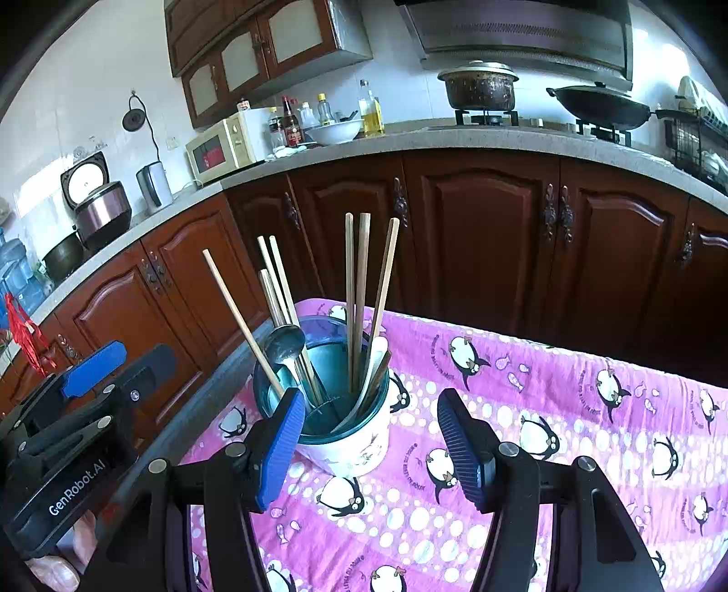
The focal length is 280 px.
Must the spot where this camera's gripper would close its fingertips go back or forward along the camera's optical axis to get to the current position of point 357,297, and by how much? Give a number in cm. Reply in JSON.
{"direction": "forward", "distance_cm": 11.7}

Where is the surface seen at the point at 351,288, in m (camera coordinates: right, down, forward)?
(-0.013, -0.032, 0.247)

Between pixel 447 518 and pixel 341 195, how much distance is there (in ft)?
2.672

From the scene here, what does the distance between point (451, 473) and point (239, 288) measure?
117.6cm

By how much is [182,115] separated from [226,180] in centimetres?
81.7

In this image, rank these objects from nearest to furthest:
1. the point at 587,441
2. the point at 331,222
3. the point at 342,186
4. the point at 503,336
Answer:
the point at 587,441 → the point at 503,336 → the point at 342,186 → the point at 331,222

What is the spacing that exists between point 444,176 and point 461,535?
2.303ft

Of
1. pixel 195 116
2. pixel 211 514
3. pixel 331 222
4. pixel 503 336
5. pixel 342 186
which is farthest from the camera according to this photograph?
pixel 195 116

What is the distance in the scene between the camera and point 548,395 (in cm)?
26.6

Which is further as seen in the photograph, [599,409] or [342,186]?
[342,186]

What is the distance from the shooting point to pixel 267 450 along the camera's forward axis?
0.079 metres

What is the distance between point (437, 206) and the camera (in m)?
0.669

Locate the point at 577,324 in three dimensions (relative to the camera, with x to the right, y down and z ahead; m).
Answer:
(0.616, 0.002, 0.654)

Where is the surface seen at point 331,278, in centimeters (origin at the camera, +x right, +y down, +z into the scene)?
(-13.3, -16.7, 102.6)

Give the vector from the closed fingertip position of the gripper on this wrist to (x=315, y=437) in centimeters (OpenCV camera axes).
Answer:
(-4.0, 4.9, 6.9)

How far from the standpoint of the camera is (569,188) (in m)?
0.463

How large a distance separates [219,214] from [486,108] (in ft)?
3.423

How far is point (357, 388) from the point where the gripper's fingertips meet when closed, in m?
0.141

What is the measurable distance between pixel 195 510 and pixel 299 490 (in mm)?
144

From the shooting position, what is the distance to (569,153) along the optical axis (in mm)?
400

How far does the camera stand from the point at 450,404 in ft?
0.326

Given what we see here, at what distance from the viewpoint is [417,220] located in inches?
28.46

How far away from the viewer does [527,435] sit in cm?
25.7

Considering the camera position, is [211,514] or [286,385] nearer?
[211,514]

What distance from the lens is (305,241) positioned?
37.66 inches

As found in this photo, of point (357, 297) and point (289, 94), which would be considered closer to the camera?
point (357, 297)

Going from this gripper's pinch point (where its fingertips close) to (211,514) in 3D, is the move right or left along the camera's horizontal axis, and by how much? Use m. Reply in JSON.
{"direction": "left", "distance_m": 0.040}
